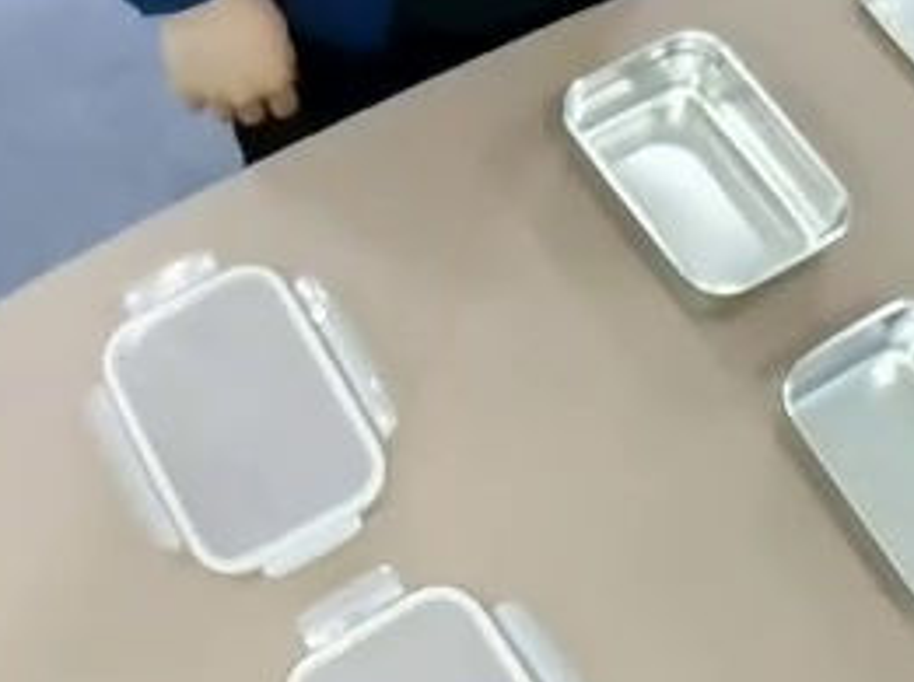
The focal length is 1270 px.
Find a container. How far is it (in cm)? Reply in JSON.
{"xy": [719, 183], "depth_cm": 85.1}
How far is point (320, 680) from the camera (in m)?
0.719
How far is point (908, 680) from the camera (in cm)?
75.2
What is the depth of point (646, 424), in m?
0.788
